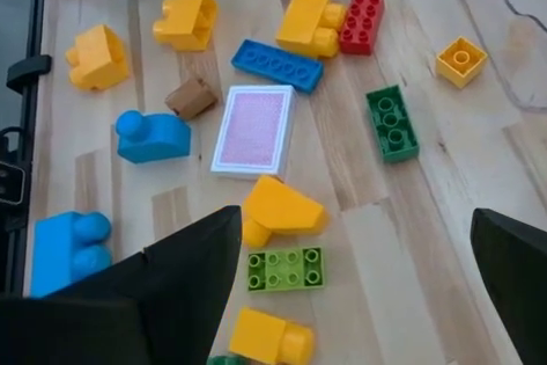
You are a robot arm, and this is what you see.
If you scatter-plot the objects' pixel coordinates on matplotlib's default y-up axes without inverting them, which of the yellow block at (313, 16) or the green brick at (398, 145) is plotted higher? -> The green brick
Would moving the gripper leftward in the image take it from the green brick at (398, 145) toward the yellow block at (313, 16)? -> Yes
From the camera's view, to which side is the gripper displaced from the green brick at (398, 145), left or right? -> Left
